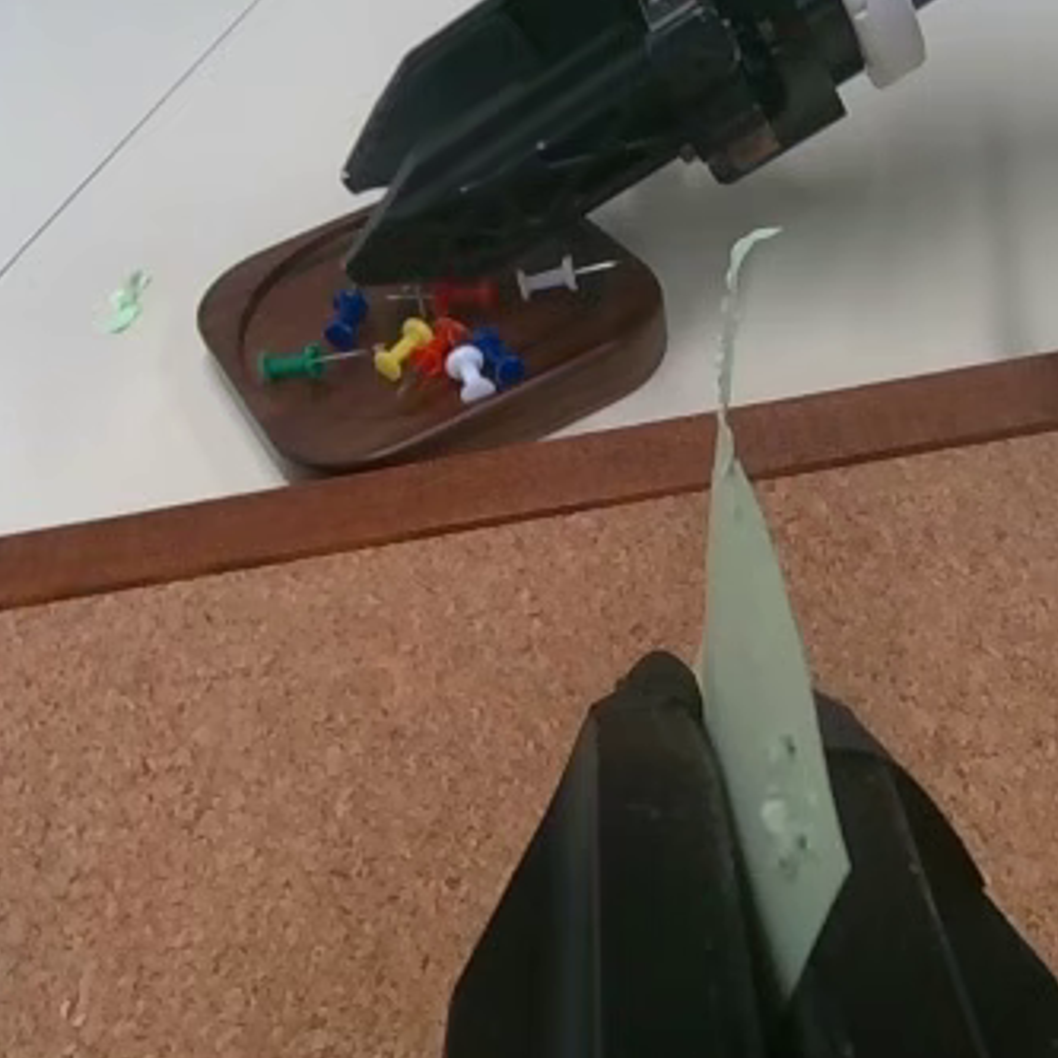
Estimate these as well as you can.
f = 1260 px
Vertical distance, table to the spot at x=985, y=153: 0 centimeters
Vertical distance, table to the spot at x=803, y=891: 10 centimeters
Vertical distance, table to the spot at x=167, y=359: 0 centimeters
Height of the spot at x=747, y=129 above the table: 4 centimeters
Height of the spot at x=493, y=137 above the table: 5 centimeters
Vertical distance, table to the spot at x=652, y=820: 10 centimeters
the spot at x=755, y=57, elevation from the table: 6 centimeters
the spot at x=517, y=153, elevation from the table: 5 centimeters
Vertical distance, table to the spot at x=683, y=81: 6 centimeters
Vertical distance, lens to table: 16 centimeters
